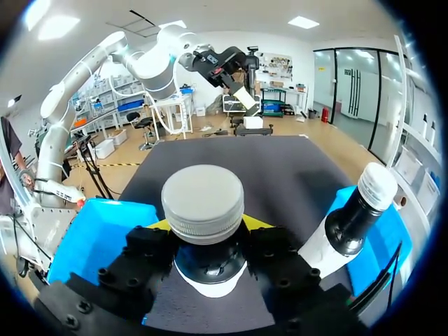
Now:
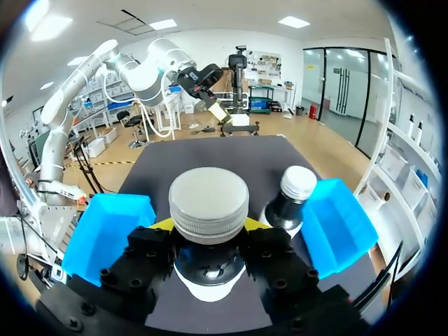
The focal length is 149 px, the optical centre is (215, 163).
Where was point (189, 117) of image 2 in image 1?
[201, 119]
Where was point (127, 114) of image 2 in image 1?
[138, 115]
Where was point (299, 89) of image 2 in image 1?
[311, 92]
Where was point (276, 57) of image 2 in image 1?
[287, 59]
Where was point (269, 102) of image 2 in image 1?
[281, 105]
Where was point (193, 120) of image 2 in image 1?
[205, 122]
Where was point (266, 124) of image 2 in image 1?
[279, 127]
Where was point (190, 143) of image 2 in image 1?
[202, 142]
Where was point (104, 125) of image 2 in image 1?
[114, 127]
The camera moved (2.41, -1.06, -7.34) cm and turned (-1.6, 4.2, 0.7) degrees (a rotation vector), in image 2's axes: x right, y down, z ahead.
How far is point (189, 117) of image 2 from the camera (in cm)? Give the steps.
Match in image 1: (201, 119)
Lens distortion: small
With the camera's turn undone = (201, 119) rotated by (1.6, -4.2, -0.7) degrees = (189, 114)
Shift in y = 114 - 117 = -3 px, too small to triangulate
Depth ~ 342.4 cm
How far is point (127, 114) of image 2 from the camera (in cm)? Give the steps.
Match in image 1: (138, 115)
Lens distortion: too large to triangulate
Depth ~ 218.6 cm
